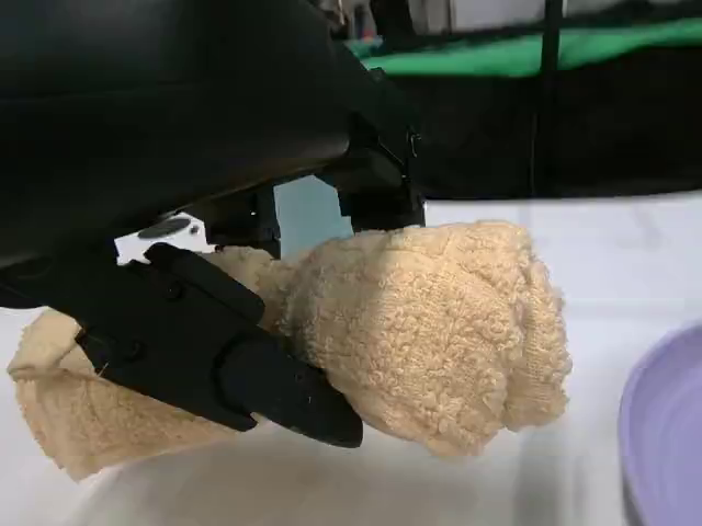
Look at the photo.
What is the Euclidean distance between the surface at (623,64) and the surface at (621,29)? The distance is about 17.2 cm.
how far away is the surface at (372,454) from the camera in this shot Maybe 18.6 cm.
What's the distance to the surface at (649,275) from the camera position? About 27.3 cm.
